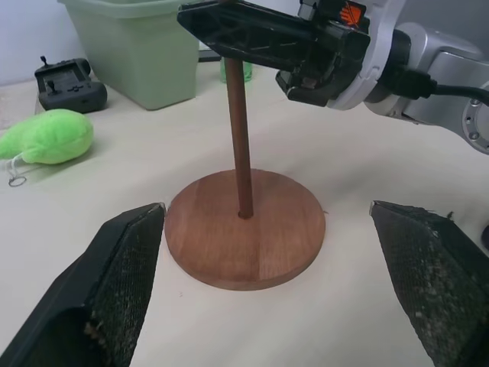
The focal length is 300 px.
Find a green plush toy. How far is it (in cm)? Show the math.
Pixel: (48, 137)
Endpoints: (32, 117), (54, 164)
Size in pixels = √((54 - 32)² + (164 - 117)²) = 52 px
Real size ≈ 5.8 cm
Distance from the camera = focal length · real size / size in pixels = 300 · 5.8 / 52 = 33.5 cm
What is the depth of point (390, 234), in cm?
9.0
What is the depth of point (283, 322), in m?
0.20
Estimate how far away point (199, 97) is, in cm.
50.5
